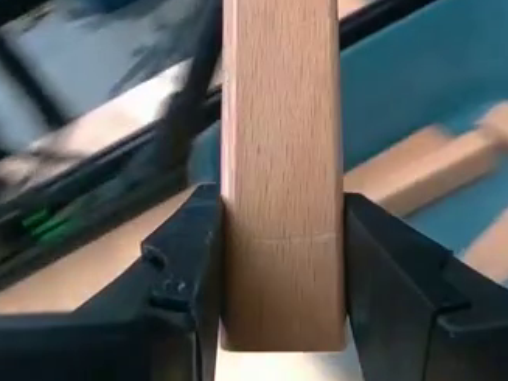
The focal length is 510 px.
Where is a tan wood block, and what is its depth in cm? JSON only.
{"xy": [283, 159], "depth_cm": 9.6}
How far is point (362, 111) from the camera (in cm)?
29.3
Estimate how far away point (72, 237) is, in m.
0.361
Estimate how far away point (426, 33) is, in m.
0.281
